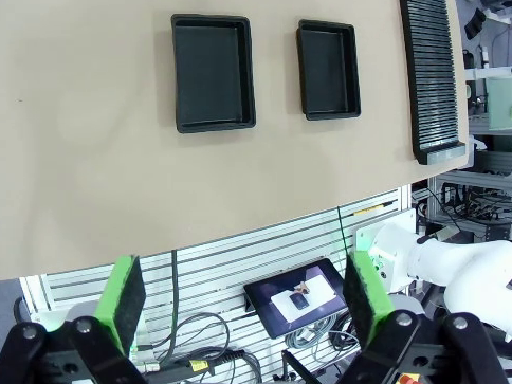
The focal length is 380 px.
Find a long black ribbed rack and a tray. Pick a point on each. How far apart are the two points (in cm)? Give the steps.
Long black ribbed rack: pixel (432, 87), depth ≈ 86.5 cm
Tray: pixel (212, 44), depth ≈ 63.5 cm
Gap across the image ≈ 52.4 cm
Depth gap = 86.5 − 63.5 = 23.0 cm
Straight-line distance = √(gap across the image² + depth gap²) = √(52.4² + 23.0²) = 57.2 cm
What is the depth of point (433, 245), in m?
0.86
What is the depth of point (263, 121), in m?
0.69
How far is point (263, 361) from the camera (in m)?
0.89
